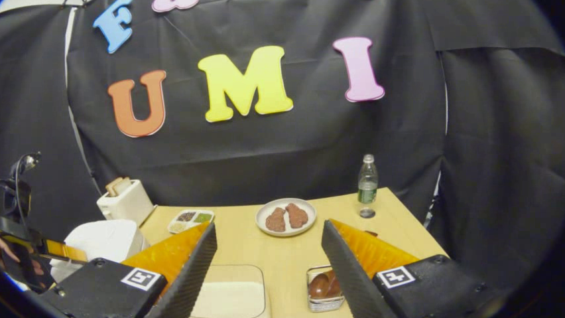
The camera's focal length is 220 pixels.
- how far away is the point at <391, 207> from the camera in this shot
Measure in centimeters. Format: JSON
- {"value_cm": 64.9}
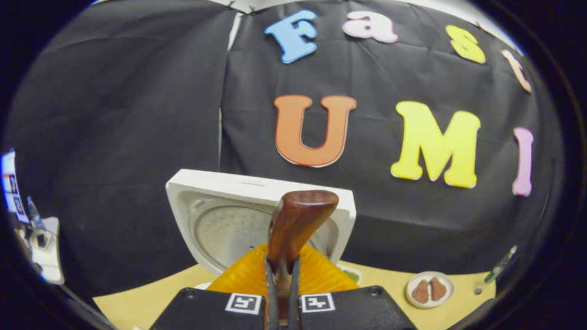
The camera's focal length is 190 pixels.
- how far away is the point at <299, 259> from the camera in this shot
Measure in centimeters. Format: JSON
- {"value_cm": 10.7}
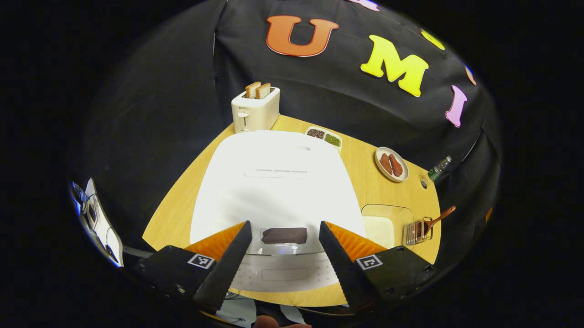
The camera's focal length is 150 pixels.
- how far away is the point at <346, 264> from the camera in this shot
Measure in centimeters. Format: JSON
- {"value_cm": 7.4}
